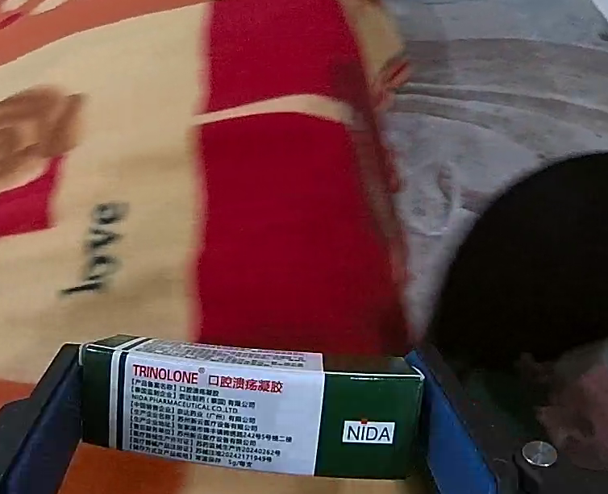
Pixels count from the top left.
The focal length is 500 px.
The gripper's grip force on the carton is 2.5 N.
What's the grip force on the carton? It is 2.5 N.
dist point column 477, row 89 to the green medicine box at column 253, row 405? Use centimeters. About 91.5 cm.
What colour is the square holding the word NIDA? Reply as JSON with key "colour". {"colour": "white"}
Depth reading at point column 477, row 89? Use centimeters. About 87.5 cm.
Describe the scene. A gripper holds a small green and white Trinolone box close to the camera. Behind it lies a red, cream and orange patterned fabric with a dark word printed on it. To the right are a greyish surface, a dark rounded shape and a blurry pinkish patch.
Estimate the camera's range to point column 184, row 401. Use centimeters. About 9.3 cm.
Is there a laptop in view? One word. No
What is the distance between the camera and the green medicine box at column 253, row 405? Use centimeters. About 9.3 cm.
